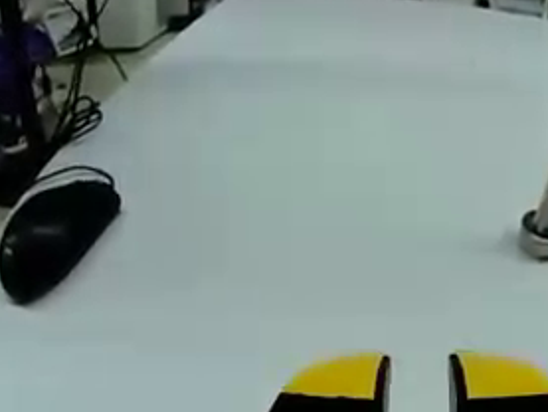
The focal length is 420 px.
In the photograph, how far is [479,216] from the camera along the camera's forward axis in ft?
0.905

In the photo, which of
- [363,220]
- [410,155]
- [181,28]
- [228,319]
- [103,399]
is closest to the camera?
[103,399]

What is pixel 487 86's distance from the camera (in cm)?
48.4

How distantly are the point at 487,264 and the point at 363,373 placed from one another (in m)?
0.184

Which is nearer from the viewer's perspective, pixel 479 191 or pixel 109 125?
pixel 479 191

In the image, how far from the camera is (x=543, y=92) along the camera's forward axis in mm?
471

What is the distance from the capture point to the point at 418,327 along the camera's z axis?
20.9cm

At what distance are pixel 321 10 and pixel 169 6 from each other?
3295mm

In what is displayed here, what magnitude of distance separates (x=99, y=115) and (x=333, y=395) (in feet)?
1.306

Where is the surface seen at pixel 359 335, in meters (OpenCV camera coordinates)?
(0.041, 0.068, 0.210)

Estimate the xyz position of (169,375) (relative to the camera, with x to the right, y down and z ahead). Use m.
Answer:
(-0.058, 0.084, 0.199)

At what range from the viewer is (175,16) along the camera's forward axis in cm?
366.4

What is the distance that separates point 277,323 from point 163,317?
66mm

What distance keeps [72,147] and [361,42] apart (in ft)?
1.522

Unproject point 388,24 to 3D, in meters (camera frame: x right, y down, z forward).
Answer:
(0.207, -0.349, 0.733)

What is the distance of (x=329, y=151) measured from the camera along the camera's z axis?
0.357 meters

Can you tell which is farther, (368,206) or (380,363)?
(368,206)

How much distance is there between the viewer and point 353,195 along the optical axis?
1.002ft

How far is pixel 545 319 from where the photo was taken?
0.649 ft

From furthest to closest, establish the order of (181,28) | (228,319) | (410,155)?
(181,28) > (410,155) > (228,319)

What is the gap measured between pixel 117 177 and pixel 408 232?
23.9cm

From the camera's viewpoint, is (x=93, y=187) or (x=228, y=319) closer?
(x=228, y=319)

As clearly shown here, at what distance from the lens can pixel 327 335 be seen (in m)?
0.212
